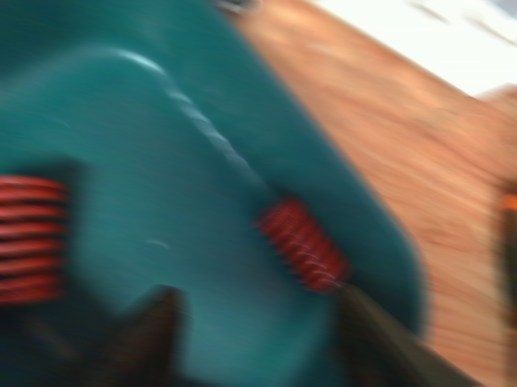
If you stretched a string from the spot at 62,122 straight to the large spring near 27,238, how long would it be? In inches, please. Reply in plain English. Close to 2.6 inches.
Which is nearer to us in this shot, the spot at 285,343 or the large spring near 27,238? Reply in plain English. Pretty sure it's the large spring near 27,238.
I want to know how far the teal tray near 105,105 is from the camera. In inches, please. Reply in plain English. I'd say 6.8 inches.
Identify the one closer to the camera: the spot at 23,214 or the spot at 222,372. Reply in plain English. Going with the spot at 23,214.
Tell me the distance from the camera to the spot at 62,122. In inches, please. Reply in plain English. 6.5 inches, roughly.
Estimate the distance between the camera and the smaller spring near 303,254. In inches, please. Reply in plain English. It's about 6.9 inches away.
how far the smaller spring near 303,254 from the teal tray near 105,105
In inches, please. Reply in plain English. Roughly 5.5 inches in a straight line.
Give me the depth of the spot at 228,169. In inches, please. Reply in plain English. Estimated at 7.6 inches.
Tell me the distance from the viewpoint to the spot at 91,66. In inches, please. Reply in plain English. That's 6.8 inches.
